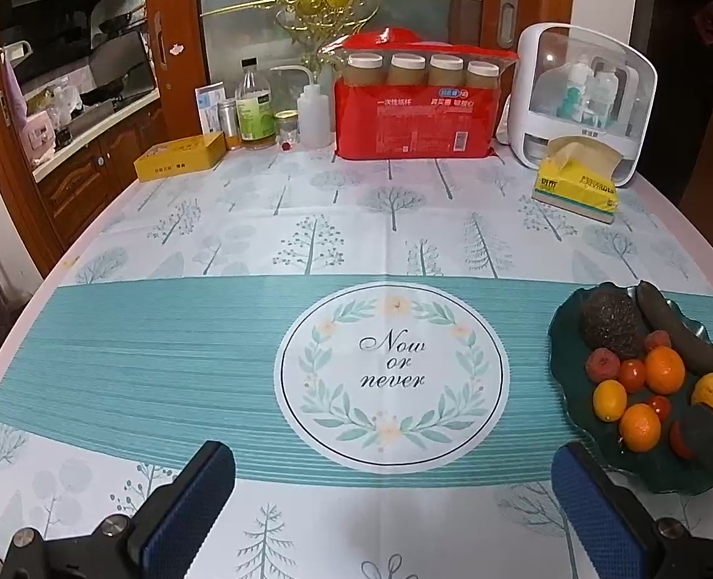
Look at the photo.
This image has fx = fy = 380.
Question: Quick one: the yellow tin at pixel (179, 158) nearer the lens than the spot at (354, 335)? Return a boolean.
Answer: false

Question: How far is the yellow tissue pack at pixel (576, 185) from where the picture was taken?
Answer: around 48.8 cm

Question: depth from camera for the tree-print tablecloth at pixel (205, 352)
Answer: around 33.7 cm

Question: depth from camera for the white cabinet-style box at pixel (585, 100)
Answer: around 54.4 cm

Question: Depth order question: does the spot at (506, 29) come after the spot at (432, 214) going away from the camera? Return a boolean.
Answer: true

